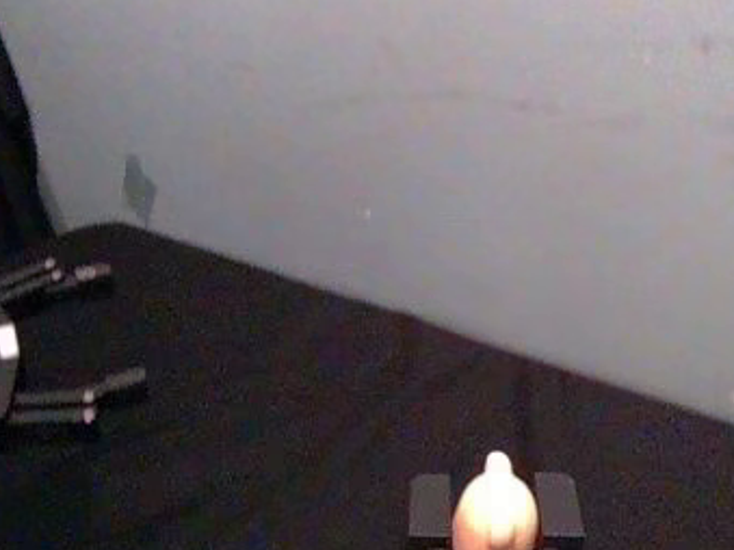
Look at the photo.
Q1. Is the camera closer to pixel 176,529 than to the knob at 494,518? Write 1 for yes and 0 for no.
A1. 0

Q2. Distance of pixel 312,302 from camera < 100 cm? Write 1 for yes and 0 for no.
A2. 1

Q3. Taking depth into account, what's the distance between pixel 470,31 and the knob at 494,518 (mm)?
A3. 404

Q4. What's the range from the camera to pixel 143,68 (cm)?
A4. 78.0

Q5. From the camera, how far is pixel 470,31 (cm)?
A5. 50.1

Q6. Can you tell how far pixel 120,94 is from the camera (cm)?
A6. 83.0

